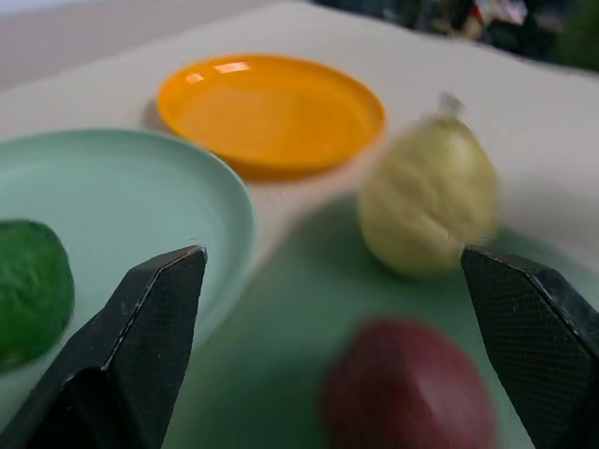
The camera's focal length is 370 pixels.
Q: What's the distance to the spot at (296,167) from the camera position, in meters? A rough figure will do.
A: 0.26 m
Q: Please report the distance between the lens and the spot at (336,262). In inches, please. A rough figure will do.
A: 8 in
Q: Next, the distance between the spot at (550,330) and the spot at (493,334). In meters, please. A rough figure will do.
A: 0.02 m
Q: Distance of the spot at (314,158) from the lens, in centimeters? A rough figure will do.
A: 29 cm
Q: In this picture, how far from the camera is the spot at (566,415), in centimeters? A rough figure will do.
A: 6 cm
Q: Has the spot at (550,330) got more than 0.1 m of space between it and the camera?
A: no
